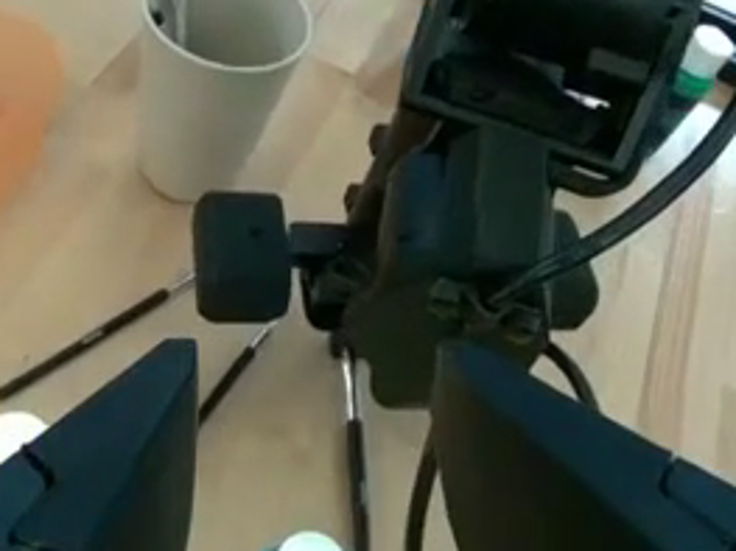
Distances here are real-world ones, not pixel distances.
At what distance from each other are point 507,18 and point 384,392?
0.135 metres

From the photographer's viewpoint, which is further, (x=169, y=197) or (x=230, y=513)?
(x=169, y=197)

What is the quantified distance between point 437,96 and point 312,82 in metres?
0.323

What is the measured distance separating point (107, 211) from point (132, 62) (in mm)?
124

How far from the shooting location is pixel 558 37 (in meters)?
0.293

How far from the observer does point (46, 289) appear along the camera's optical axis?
1.497ft

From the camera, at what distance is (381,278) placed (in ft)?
0.970

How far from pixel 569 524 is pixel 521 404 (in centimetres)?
1.6

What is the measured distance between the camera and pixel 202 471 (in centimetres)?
43.1

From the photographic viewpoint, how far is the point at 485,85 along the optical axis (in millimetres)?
303

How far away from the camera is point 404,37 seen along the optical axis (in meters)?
0.671

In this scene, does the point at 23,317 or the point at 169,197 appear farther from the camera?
the point at 169,197

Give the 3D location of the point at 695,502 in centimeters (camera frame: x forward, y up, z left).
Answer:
(7.2, -1.7, -2.4)

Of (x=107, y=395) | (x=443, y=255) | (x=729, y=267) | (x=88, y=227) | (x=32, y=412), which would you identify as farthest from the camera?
(x=729, y=267)

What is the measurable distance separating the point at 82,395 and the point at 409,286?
0.216 metres

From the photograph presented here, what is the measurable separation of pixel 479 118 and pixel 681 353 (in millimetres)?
327

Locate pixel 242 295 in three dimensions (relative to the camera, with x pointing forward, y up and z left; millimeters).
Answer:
(397, -8, 57)

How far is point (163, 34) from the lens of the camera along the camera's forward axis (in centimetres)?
41.4

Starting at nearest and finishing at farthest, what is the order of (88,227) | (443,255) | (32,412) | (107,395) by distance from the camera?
(107,395) < (443,255) < (32,412) < (88,227)

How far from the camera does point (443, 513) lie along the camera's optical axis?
0.461 m

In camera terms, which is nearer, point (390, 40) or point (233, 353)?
point (233, 353)

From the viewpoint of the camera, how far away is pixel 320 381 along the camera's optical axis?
48.0 cm

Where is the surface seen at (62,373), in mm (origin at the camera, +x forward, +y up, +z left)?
(434, -49, 151)
